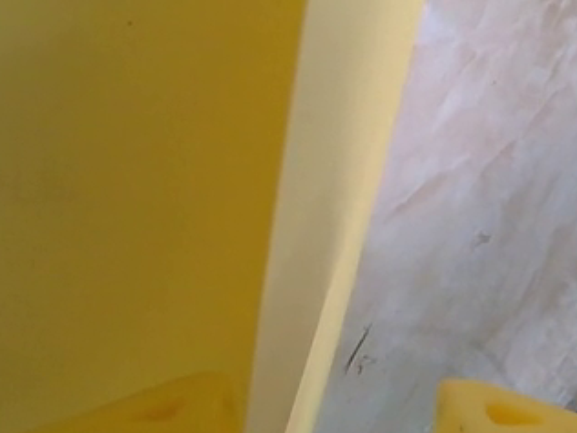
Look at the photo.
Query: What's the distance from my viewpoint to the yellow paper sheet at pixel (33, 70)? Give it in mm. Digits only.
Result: 78
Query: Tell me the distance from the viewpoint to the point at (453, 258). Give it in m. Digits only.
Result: 0.198
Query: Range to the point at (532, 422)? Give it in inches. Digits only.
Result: 3.1
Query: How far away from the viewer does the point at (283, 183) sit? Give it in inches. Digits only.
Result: 4.7
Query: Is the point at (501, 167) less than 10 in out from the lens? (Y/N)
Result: Y.
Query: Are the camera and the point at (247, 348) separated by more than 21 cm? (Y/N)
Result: N.
